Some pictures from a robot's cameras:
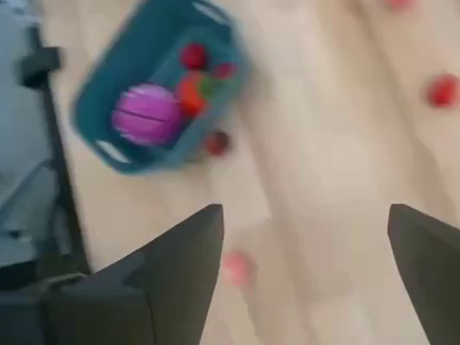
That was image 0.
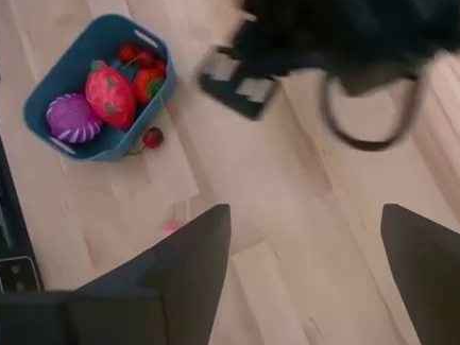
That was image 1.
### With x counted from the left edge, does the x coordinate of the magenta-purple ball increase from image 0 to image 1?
No

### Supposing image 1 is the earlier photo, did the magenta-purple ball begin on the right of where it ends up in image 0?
No

